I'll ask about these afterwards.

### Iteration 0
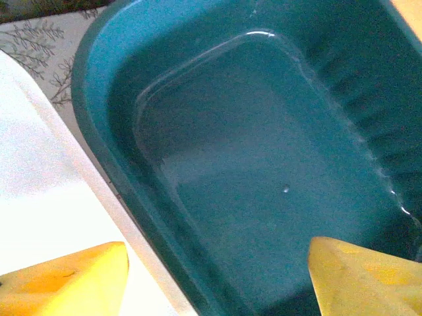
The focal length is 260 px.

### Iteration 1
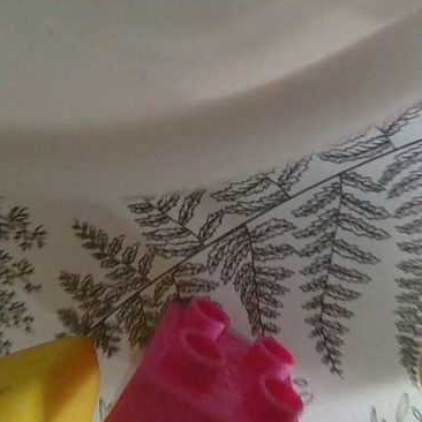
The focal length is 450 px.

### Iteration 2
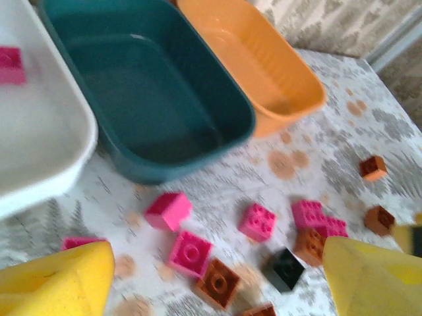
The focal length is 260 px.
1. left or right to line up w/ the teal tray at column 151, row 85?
Left.
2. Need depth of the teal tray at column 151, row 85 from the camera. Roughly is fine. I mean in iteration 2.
34 centimeters.
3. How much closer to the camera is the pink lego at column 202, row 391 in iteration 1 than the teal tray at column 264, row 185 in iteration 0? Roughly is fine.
10 centimeters.
